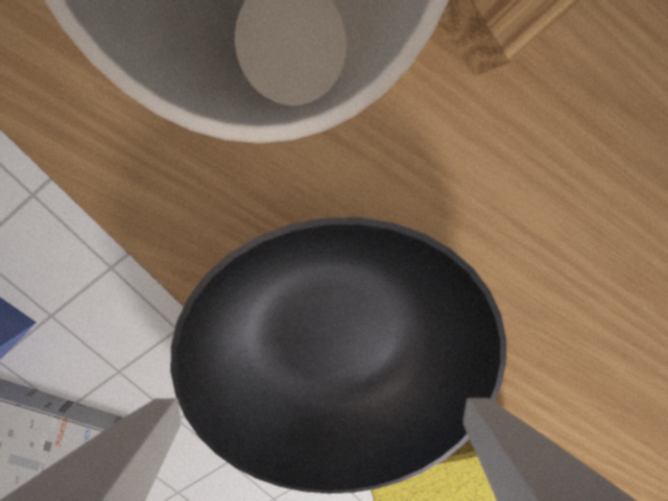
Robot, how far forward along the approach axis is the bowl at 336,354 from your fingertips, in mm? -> About 92 millimetres along the axis.
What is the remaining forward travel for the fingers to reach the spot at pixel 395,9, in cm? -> 1.9 centimetres.
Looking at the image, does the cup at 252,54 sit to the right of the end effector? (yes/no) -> no
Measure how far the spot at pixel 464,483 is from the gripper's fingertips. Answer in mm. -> Around 171 millimetres to the spot at pixel 464,483.
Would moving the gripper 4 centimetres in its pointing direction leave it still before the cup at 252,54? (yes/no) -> yes
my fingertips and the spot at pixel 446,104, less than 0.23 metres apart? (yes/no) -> yes
